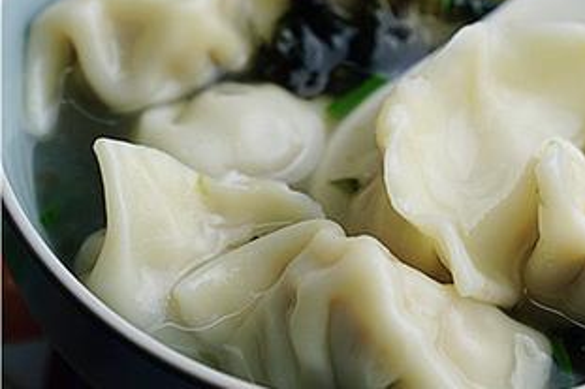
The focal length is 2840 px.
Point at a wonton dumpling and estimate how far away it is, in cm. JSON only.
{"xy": [490, 143], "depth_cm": 45.7}
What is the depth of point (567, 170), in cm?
44.6
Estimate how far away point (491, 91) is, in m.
0.459
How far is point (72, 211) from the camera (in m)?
0.459
